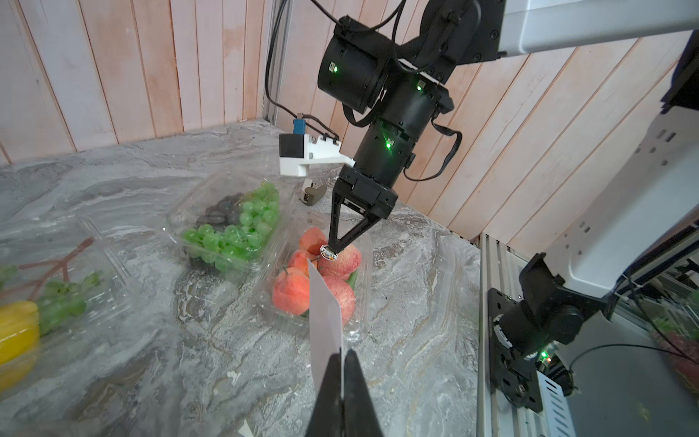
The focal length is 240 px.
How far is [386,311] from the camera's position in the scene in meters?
0.368

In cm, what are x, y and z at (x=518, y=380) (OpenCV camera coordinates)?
(24.7, 20.7, 34.3)

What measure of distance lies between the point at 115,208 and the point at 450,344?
0.521 meters

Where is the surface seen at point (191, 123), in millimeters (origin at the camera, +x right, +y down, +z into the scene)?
(-367, -225, 590)

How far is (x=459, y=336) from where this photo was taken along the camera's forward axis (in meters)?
0.379

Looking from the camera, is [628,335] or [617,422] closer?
[617,422]

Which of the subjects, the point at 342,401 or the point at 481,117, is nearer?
the point at 342,401

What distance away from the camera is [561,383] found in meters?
0.376

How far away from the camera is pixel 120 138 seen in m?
0.477

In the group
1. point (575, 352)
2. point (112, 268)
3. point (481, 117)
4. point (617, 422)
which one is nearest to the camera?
point (112, 268)

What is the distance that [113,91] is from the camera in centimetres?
43.4

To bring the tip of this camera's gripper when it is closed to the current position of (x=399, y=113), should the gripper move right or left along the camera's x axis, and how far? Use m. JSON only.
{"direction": "right", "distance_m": 0.057}

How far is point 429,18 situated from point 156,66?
1.699 feet

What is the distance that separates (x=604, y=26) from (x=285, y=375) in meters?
0.412

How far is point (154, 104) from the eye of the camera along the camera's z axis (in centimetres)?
50.3

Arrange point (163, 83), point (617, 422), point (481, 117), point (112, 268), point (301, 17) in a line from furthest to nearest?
point (301, 17) > point (481, 117) > point (163, 83) > point (617, 422) > point (112, 268)

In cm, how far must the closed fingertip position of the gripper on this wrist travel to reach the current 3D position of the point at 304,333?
23.0

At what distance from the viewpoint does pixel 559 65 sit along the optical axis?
1.537 feet

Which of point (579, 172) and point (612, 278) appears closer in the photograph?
point (612, 278)

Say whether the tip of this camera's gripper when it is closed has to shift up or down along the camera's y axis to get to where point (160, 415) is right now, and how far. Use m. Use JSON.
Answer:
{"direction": "down", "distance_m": 0.107}

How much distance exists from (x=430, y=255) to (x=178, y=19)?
0.655 m

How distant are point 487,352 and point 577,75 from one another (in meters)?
0.509

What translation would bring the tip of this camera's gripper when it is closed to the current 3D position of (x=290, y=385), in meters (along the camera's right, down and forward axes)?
(-0.057, 0.111, 0.166)

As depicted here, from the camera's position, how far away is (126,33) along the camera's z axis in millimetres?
412

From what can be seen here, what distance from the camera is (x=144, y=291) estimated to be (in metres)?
0.283

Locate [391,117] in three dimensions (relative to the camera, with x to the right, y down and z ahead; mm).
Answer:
(49, -101, 249)

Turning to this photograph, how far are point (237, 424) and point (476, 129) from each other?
0.651 metres
